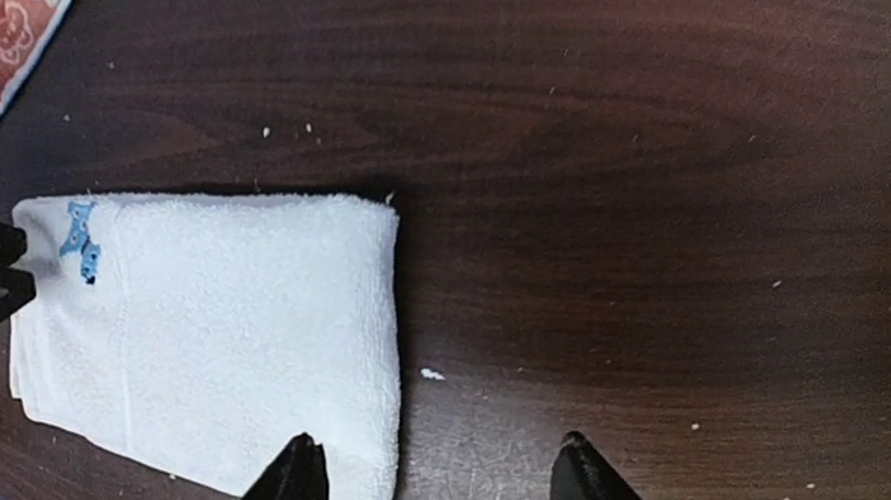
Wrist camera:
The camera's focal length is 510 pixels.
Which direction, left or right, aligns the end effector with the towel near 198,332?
Going by the photo, left.

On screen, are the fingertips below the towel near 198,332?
Yes.

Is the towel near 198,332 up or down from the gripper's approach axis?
Shift down.

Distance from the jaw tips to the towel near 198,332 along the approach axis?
Something like 9.2 cm.

